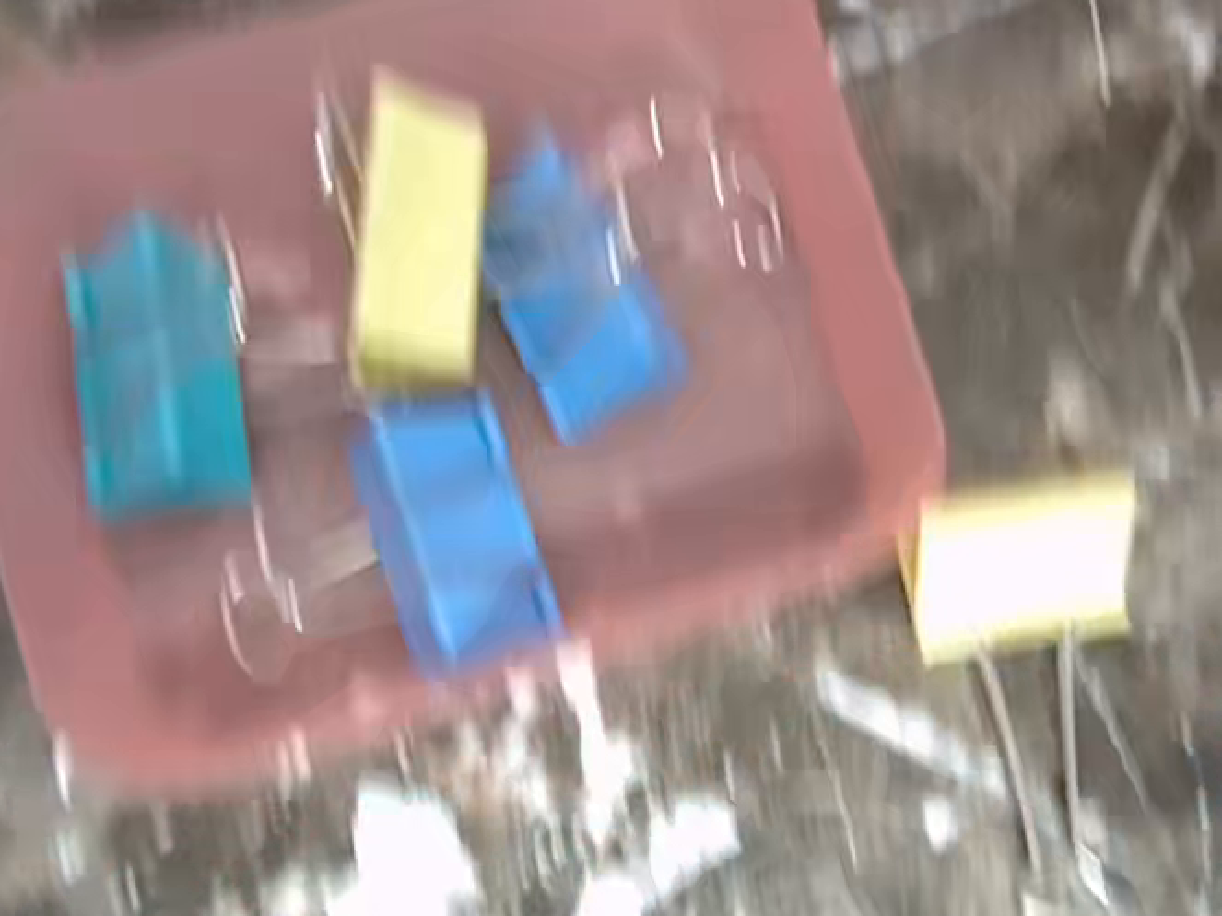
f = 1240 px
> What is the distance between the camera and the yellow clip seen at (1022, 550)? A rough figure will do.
Roughly 28 cm.
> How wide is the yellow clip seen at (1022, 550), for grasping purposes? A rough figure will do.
Somewhere near 4 cm.
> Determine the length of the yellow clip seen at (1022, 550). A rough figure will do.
It measures roughly 5 cm.
